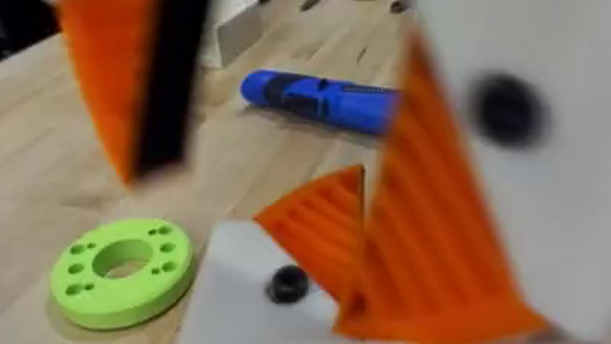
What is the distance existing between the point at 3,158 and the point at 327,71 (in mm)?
340

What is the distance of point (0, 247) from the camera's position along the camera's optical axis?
425 millimetres

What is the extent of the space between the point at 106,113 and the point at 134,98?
0.035 ft

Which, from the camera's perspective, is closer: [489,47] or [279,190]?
[489,47]

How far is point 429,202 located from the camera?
100mm

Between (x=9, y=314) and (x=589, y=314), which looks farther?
(x=9, y=314)

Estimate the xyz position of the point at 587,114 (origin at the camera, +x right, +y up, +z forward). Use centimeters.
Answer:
(3.8, 0.8, 7.0)

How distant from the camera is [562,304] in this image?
0.285 ft

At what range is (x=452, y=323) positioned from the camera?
0.113m

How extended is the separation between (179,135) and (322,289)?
47 millimetres

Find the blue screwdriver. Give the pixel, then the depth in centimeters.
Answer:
(325,102), 52.1 centimeters

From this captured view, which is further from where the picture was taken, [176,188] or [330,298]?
[176,188]

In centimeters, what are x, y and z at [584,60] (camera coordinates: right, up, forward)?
(3.6, 1.4, 6.7)

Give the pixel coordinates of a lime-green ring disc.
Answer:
(121, 268)

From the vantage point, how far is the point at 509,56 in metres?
0.074

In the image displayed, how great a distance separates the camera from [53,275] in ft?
1.212

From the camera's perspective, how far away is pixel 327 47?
2.313ft

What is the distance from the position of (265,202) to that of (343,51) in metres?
0.312

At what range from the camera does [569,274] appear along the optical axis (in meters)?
0.083
